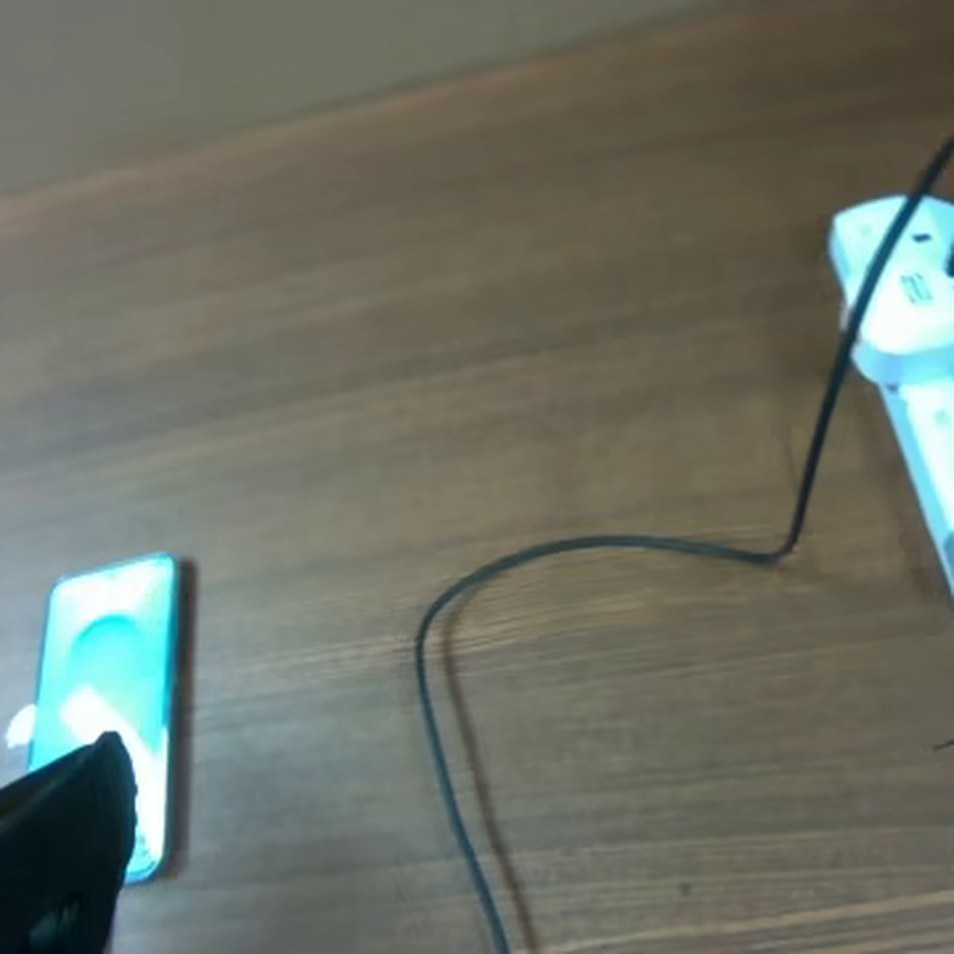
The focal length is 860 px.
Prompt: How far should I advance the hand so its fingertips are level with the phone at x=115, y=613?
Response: 27.2 cm

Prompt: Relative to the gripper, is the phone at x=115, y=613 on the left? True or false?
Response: True

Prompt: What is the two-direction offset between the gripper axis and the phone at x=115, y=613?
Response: Left 21.1 cm / down 16.0 cm

